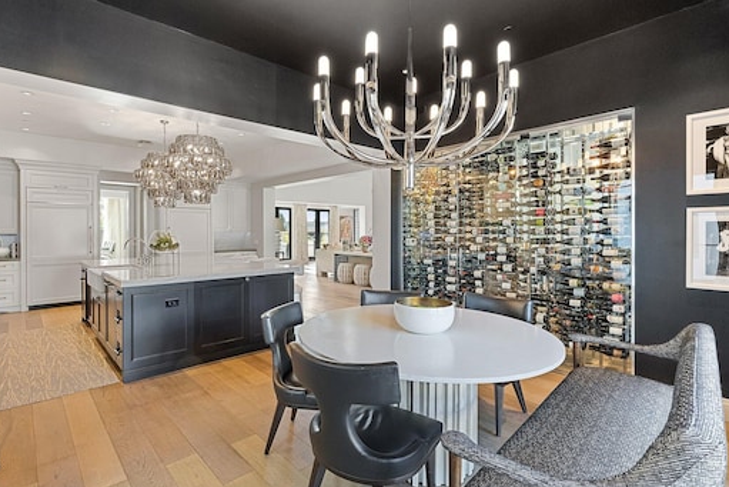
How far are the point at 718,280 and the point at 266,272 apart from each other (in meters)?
3.61

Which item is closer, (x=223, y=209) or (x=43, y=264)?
(x=43, y=264)

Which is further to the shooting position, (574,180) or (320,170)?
(320,170)

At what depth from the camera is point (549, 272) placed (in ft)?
11.4

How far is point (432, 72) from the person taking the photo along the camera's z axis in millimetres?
3511

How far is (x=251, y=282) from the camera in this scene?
3954 mm

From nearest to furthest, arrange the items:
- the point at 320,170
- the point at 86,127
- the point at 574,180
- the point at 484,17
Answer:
the point at 484,17 < the point at 574,180 < the point at 86,127 < the point at 320,170

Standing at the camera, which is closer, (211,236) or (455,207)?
(455,207)

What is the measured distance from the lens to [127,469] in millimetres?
2022

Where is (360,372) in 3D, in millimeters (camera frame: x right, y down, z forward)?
(-17, 420, 1281)

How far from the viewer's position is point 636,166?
2.90 metres

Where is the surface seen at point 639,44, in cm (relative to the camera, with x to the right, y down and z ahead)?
(195, -142, 283)

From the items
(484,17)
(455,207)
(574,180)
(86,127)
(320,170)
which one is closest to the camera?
(484,17)

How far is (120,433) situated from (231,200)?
7.01 m

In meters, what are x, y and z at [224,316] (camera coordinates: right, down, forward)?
(-1.38, 0.71, 3.77)

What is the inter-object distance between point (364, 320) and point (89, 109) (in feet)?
15.0

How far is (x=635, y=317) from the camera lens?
2.95 metres

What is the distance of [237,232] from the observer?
903cm

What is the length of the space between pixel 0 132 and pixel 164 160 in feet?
9.79

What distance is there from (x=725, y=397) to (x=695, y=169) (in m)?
1.52

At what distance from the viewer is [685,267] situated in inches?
107

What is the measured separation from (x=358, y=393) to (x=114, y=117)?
17.5 ft

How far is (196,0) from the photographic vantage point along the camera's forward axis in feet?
7.70
